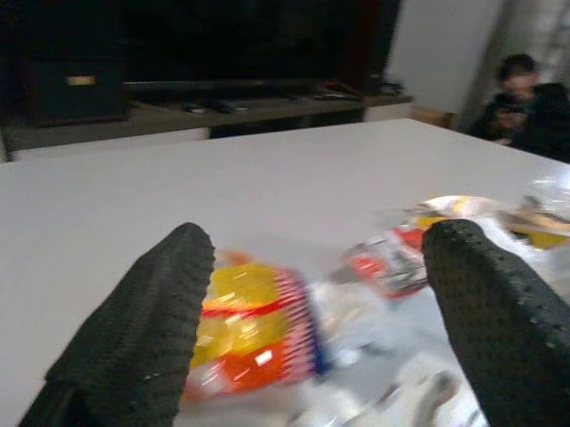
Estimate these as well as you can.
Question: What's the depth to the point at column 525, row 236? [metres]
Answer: 0.325 m

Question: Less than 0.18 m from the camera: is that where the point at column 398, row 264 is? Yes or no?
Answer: No

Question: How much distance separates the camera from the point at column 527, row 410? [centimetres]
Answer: 6.1 cm

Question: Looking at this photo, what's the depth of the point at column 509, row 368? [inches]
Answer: 2.6 in

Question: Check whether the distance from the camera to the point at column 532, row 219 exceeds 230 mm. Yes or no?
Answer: Yes

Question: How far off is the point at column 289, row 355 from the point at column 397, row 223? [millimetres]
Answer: 239 mm

